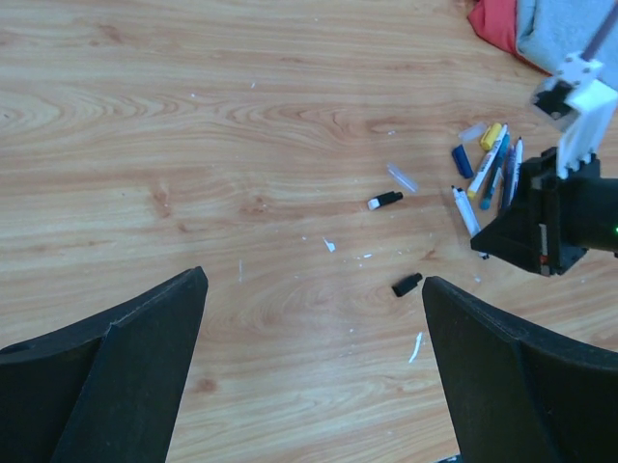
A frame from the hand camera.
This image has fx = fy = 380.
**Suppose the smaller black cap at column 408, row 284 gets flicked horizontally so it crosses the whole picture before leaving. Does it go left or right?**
Left.

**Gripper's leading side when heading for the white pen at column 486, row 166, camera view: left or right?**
Right.

